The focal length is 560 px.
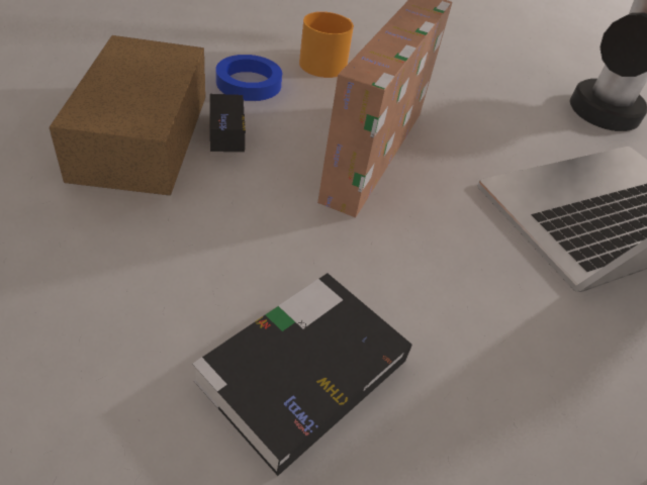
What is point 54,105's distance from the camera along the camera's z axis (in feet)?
2.711

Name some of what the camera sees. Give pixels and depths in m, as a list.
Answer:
- box [131, 116]: 0.686 m
- mug [324, 46]: 0.943 m

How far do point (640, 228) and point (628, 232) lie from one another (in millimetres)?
25

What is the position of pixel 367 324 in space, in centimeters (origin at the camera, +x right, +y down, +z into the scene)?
(4.5, 8.6, 57.7)

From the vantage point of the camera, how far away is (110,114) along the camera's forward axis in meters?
0.684

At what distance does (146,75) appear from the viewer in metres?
0.756

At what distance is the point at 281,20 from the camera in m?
1.121

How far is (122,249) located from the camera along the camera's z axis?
0.649m

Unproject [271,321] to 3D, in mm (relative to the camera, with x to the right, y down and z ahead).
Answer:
(-53, 81, 564)

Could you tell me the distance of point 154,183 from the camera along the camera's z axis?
2.320 feet

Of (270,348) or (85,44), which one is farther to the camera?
(85,44)

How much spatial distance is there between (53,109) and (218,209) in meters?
0.322

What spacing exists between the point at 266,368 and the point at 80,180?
37.1cm

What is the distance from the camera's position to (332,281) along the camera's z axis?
0.612m

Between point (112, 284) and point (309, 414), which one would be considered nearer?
point (309, 414)

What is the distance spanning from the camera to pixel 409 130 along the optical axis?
897mm

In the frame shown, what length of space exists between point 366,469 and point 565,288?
35.8cm
